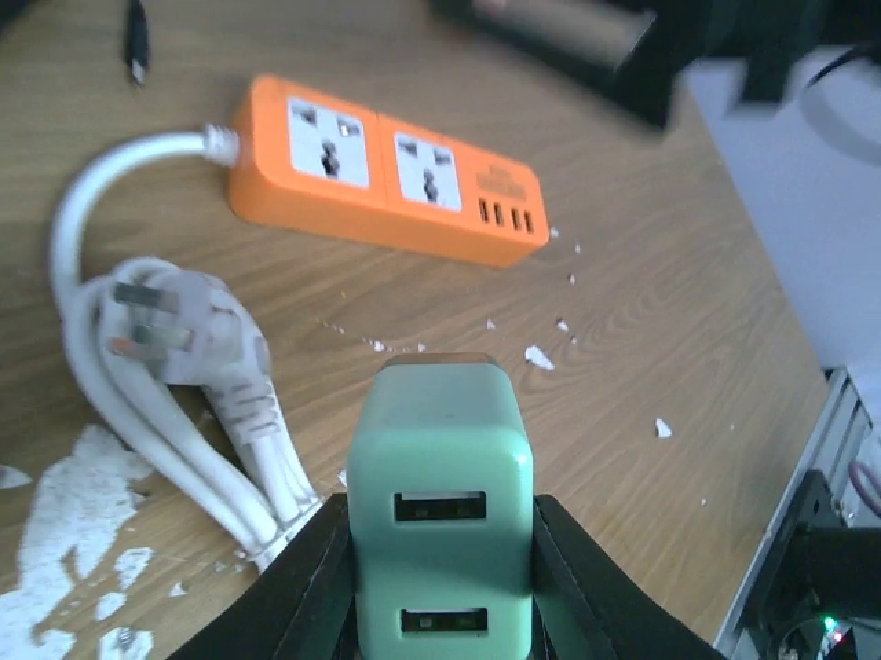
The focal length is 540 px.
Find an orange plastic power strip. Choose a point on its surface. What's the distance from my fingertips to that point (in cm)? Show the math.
Where the fingertips would meet: at (442, 529), depth ≈ 9.5 cm
Orange plastic power strip: at (328, 165), depth ≈ 21.3 cm
Ahead = object depth - fingertip depth = 21.3 - 9.5 = 11.8 cm
Right of the fingertips ≈ -4.4 cm
Down from the fingertips ≈ -10.1 cm
Distance = √(ahead² + right² + down²) = √(11.8² + (-4.4)² + (-10.1)²) = 16.1 cm
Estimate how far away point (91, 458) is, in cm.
16.5
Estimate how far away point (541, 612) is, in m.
0.08
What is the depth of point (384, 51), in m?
0.30
